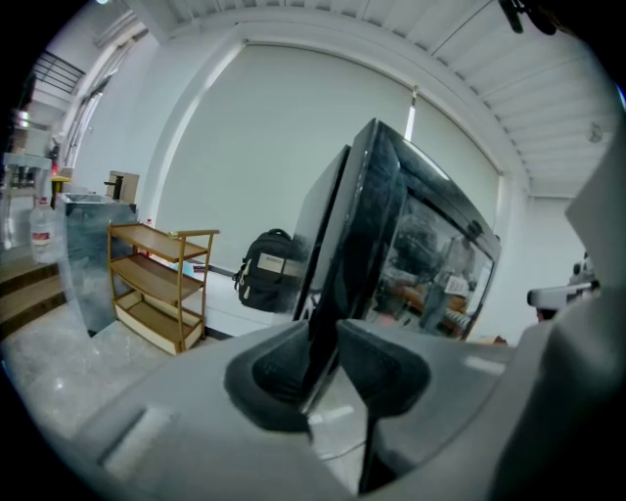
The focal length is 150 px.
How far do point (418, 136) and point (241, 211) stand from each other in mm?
1573

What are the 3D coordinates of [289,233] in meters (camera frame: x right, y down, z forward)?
(-0.198, -0.106, 0.990)

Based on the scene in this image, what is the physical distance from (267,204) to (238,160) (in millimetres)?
380

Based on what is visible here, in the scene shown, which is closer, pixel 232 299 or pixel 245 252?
pixel 232 299

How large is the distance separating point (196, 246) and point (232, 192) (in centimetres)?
42.9

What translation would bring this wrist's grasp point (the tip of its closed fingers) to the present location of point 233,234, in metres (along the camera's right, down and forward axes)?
(-0.603, -0.156, 0.842)

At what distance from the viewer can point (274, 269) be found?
78.9cm

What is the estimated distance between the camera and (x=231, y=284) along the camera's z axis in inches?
38.49

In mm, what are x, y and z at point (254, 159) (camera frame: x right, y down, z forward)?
(-433, -616, 876)

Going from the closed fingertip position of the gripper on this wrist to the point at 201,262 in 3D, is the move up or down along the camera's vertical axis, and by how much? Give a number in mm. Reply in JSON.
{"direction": "down", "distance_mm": 54}

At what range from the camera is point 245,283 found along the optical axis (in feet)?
2.519

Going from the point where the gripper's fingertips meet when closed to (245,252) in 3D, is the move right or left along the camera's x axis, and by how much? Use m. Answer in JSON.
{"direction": "left", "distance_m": 0.520}

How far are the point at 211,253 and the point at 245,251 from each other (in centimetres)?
27.2

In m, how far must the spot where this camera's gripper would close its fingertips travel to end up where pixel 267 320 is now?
0.902

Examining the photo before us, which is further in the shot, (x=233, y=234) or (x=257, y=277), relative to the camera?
(x=233, y=234)

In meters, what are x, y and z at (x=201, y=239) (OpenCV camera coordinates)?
(-0.859, -0.071, 0.919)

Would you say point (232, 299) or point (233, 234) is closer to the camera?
point (232, 299)

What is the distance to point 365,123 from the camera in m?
0.912

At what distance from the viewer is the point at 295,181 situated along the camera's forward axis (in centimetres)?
94.5

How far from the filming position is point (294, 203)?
969 millimetres

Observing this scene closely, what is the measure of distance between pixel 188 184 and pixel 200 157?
219 mm

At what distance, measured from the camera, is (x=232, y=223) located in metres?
0.937

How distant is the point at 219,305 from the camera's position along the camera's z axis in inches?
31.76

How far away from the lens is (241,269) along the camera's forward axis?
848mm

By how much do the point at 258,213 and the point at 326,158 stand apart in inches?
23.87
